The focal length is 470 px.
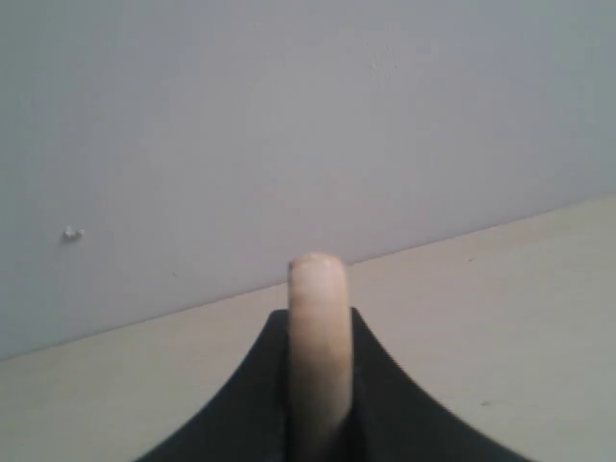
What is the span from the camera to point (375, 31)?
1.283ft

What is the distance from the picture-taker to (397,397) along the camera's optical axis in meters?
0.081

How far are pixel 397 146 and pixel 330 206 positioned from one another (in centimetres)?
8.6

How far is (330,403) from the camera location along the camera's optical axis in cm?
8.2

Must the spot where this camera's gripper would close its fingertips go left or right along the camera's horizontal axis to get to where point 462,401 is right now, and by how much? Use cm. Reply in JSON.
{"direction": "right", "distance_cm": 9.3}

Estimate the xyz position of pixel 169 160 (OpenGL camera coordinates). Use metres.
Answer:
(-0.133, 0.051, -0.466)

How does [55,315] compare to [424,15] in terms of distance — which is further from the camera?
[55,315]

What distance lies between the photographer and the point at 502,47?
1.262 feet

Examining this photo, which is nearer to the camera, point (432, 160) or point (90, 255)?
point (432, 160)

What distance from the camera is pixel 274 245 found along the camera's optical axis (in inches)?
19.41

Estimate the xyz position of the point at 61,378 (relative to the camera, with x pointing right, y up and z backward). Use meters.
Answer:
(-0.259, -0.176, -0.507)

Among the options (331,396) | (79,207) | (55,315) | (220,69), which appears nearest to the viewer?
(331,396)

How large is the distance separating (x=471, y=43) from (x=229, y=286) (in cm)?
33.5

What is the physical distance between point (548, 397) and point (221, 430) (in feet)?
0.851

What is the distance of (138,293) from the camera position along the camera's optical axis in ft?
1.770

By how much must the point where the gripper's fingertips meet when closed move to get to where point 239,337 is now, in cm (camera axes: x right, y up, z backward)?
(-6.5, -8.5, -32.9)

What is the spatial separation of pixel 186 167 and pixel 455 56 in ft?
0.873

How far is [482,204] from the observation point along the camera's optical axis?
44.5 cm

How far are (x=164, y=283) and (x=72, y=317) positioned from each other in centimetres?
13.1

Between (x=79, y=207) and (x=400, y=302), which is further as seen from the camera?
(x=79, y=207)

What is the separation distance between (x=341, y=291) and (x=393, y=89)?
349 mm

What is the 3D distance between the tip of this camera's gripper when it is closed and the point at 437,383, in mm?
222

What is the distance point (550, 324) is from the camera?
0.318 metres

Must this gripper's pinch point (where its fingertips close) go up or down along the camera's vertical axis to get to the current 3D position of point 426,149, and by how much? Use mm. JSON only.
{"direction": "up", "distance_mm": 90}

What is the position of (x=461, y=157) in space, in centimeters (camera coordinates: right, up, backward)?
(14.0, 4.9, -42.8)

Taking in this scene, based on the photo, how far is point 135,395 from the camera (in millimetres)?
431

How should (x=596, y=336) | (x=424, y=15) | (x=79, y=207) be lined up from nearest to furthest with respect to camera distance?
(x=596, y=336), (x=424, y=15), (x=79, y=207)
